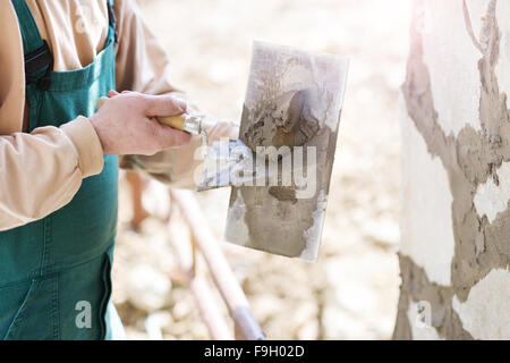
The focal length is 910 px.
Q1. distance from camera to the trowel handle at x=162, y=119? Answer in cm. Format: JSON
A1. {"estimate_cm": 118.8}

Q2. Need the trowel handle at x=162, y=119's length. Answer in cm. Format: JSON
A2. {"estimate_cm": 11.5}

